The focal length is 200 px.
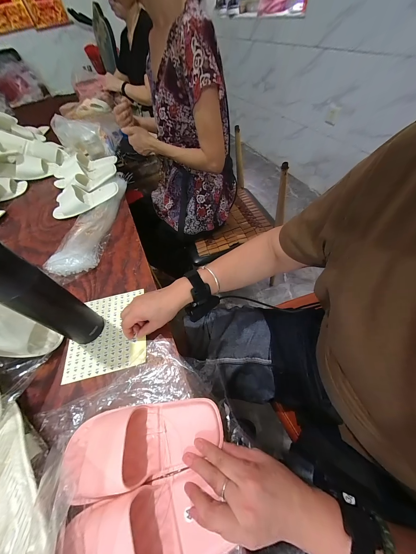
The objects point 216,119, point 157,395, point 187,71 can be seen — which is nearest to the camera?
point 157,395

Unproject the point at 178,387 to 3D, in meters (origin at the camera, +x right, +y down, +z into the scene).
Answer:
(-0.051, 0.190, 0.346)

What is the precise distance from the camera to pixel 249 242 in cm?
39.3

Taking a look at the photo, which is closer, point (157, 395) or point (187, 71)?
point (157, 395)

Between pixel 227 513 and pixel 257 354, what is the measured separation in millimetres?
252

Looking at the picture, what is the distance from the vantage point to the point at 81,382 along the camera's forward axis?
0.366 m

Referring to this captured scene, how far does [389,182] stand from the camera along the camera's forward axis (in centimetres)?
18.9

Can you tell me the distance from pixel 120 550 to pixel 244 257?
0.413 metres

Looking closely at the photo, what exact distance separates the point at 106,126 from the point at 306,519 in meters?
1.825

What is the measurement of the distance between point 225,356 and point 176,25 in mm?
787

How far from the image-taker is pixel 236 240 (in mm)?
834

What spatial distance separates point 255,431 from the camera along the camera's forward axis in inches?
30.95

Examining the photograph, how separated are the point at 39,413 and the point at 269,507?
1.213 ft

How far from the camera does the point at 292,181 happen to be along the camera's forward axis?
1.803 m

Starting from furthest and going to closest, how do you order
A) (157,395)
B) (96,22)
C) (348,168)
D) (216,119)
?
(96,22)
(348,168)
(216,119)
(157,395)

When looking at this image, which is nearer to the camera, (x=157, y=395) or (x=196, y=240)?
(x=157, y=395)

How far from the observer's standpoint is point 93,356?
391 mm

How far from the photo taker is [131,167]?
3.345 feet

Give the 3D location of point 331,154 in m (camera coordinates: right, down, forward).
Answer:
(0.889, -0.882, 1.448)

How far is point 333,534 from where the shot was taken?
0.220 meters

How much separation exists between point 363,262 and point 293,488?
0.916 feet

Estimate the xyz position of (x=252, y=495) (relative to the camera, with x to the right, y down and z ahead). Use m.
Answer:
(0.050, 0.245, 0.225)

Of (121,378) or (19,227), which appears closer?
(121,378)
